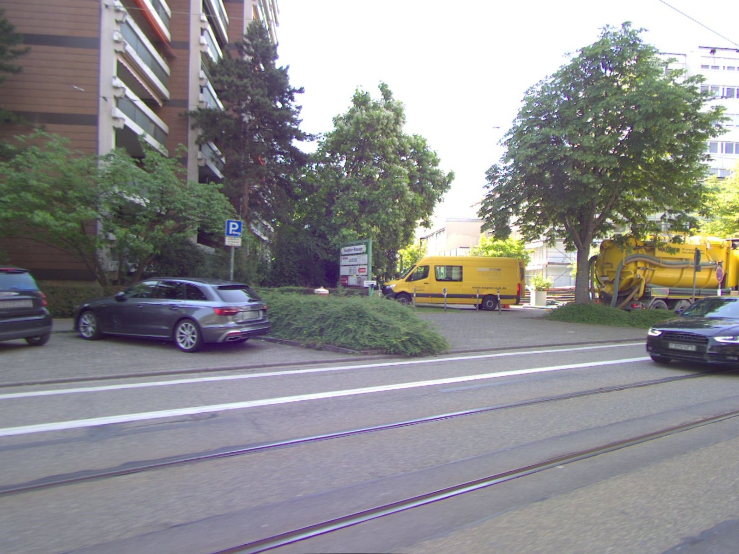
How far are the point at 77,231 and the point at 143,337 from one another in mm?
5202

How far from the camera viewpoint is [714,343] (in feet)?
28.8

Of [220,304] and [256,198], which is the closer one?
[220,304]

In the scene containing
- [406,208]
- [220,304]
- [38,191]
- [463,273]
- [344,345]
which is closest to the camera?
[220,304]

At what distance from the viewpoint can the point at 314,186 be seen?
911 inches

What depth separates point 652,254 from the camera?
1977cm

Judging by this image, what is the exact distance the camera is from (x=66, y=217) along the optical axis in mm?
12783

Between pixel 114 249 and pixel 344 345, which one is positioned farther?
pixel 114 249

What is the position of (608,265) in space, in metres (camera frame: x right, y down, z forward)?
(10.27, -0.47, 19.83)

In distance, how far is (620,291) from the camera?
65.1 feet

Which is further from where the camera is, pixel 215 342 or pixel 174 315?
pixel 215 342

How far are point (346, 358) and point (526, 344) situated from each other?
535 centimetres

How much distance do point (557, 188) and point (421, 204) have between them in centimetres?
1177

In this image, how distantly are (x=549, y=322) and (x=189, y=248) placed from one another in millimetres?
13746

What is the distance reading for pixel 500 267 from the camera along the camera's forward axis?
22.9 meters

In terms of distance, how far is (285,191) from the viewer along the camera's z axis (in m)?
24.0

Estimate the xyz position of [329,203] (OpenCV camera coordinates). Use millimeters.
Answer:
(-2142, -3722, 24106)

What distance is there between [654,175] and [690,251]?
3.60 m

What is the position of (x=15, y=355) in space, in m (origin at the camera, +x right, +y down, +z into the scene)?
(-6.14, 1.30, 7.71)

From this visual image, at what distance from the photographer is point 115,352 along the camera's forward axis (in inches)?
324

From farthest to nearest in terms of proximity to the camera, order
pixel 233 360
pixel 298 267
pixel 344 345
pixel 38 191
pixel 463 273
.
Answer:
pixel 298 267 > pixel 463 273 > pixel 38 191 > pixel 344 345 > pixel 233 360

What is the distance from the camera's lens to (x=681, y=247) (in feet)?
66.2

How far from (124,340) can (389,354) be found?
563cm
